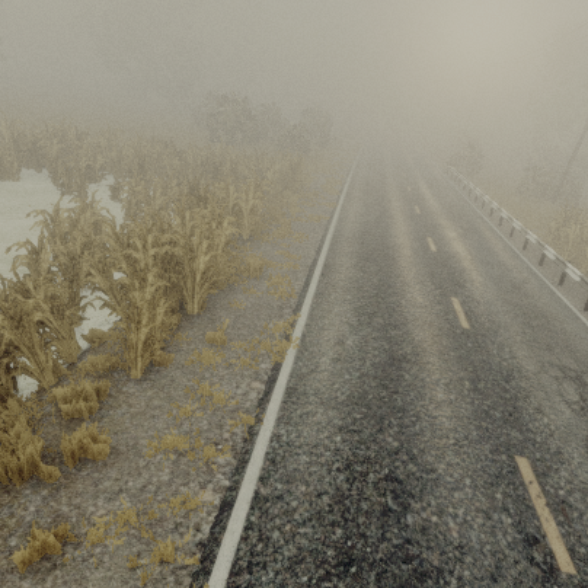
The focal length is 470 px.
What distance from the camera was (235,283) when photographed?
1170 cm

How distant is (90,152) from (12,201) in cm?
400

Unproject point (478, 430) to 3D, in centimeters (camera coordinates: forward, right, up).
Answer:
(694, 282, -207)

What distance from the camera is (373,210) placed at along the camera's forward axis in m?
20.3

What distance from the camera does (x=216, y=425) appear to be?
6884 mm

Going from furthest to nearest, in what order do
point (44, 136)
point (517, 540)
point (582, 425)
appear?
point (44, 136), point (582, 425), point (517, 540)

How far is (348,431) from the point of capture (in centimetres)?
671

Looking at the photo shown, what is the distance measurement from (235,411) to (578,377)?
6703 mm

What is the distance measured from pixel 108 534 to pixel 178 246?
5683 millimetres

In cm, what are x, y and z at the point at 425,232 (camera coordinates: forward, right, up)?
(1778, 521, 244)

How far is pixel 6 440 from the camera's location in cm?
598

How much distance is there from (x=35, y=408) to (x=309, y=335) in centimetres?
469

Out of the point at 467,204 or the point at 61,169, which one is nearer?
the point at 61,169

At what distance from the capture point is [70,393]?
6.89 metres

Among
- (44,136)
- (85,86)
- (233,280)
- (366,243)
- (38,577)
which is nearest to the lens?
(38,577)

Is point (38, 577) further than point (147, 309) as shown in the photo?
No

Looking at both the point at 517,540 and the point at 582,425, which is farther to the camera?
the point at 582,425

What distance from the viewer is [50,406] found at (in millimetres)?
6955

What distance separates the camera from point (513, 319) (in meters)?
11.0

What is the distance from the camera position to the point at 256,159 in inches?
923

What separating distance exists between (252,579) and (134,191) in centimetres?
1435

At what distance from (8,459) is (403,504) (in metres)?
4.50

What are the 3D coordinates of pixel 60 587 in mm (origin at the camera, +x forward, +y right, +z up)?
(4662, -2154, -2732)
